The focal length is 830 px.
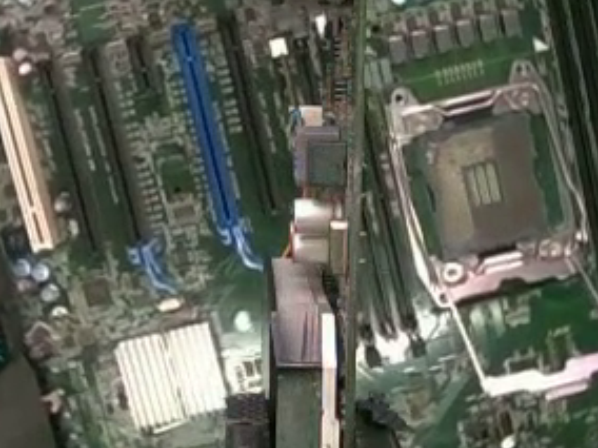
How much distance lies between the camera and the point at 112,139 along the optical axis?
14.35 inches

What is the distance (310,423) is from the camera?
137 mm

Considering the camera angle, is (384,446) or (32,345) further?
(32,345)

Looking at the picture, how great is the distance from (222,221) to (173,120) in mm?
50

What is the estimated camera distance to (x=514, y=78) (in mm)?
373

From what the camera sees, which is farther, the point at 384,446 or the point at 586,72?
the point at 586,72

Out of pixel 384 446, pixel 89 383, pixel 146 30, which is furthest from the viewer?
pixel 89 383

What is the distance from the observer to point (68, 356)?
1.257ft

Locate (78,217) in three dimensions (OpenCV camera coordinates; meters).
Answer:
(-0.098, -0.003, 0.367)

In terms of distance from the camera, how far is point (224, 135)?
36.9 centimetres

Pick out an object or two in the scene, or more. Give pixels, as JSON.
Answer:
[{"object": "gpu", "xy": [321, 221]}]

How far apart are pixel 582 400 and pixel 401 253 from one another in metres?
0.113

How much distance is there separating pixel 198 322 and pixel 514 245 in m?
0.148

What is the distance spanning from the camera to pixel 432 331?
0.389 m

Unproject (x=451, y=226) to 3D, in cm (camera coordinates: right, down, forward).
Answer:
(6.9, 0.1, 38.1)

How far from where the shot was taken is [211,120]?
36.3cm

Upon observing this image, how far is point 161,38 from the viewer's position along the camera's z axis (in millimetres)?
361

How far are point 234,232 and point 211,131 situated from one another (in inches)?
1.79
